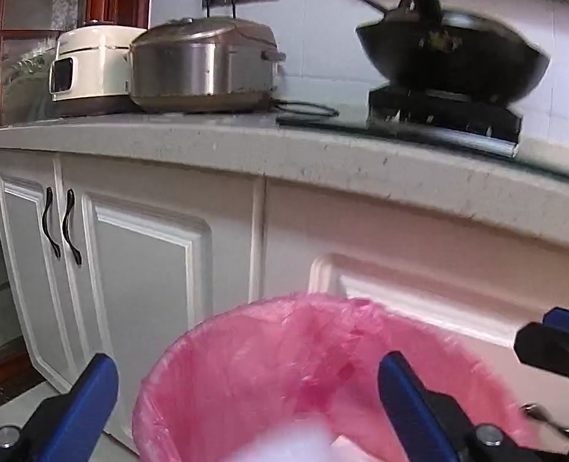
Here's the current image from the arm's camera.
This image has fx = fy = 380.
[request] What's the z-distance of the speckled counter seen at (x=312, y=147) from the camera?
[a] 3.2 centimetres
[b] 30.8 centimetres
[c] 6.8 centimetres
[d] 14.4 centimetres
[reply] b
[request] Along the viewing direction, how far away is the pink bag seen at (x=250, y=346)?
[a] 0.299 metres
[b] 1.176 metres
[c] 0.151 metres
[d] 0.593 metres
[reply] a
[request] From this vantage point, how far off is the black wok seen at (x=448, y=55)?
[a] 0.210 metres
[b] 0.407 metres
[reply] b
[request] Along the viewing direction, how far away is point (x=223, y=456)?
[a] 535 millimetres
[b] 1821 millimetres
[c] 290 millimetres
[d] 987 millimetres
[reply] c
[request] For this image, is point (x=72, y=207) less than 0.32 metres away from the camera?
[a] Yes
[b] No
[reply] b
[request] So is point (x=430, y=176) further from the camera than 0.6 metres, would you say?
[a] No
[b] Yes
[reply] a
